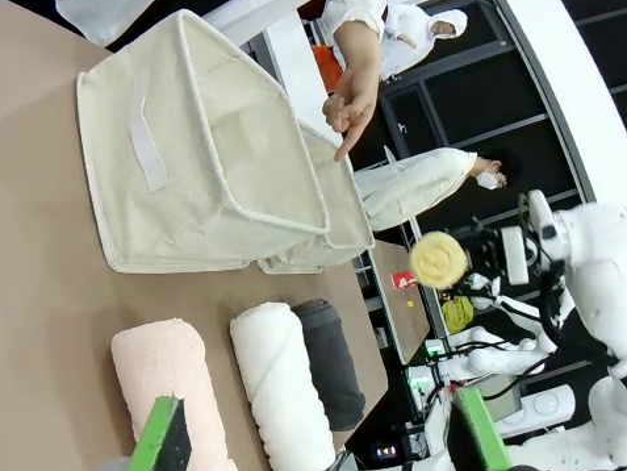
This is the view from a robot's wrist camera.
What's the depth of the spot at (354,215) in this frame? Approximately 0.939 m.
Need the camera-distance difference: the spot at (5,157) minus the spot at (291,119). Something like -0.331 m.
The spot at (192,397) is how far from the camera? Roughly 0.342 m from the viewpoint.
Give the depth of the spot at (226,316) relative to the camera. It's 0.564 m away.
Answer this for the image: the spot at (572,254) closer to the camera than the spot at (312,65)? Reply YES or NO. YES
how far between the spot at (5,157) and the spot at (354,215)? My estimate is 0.698 m.
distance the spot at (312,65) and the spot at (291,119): Around 1.145 m, point to point.
